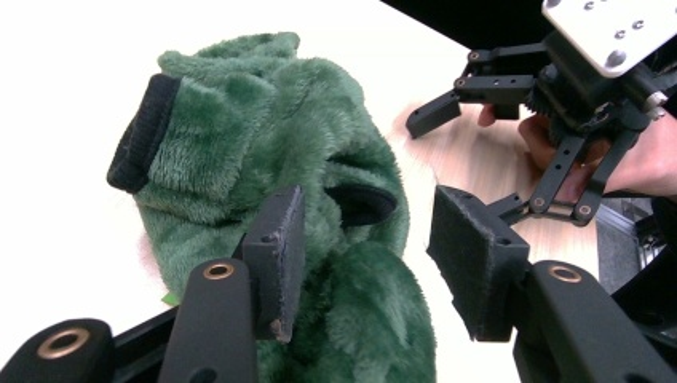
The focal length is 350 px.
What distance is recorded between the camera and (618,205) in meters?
1.27

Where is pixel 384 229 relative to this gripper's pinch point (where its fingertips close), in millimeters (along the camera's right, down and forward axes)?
(12, 11, 55)

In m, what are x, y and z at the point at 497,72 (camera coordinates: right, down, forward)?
(0.115, -0.086, 0.249)

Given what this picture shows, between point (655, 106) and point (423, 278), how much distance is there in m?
0.14

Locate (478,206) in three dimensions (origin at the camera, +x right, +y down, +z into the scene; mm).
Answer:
(36, 4, 89)

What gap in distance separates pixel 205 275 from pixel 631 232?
61.90 inches

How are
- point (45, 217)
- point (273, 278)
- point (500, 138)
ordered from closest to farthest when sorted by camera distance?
point (273, 278) → point (45, 217) → point (500, 138)

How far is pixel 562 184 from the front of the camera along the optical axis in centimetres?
20.1

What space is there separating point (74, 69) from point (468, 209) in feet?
0.83

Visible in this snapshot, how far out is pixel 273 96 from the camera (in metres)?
0.14

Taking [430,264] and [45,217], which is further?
[430,264]

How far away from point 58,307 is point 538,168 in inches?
13.13

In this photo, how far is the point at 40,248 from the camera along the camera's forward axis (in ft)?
0.52

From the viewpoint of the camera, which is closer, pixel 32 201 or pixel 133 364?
pixel 133 364

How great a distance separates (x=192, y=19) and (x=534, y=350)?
1.000 feet

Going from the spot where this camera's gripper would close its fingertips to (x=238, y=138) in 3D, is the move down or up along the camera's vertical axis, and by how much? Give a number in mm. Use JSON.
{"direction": "up", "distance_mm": 29}

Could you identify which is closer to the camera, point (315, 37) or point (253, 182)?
point (253, 182)

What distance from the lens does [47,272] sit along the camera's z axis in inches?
6.10

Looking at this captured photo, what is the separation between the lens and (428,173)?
255 mm

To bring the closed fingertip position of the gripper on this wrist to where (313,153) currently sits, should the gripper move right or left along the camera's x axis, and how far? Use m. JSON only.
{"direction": "left", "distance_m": 0.019}

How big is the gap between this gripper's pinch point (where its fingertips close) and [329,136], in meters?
0.04

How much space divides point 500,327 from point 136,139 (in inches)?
5.37

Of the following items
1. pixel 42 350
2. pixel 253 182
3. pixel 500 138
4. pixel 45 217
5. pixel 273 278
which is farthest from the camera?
pixel 500 138

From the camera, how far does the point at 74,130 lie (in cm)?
19.5

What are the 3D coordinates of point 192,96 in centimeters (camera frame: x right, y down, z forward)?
(-5.7, -3.7, 13.4)

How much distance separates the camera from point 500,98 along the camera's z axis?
0.771ft

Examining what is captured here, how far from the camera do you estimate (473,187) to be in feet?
0.85
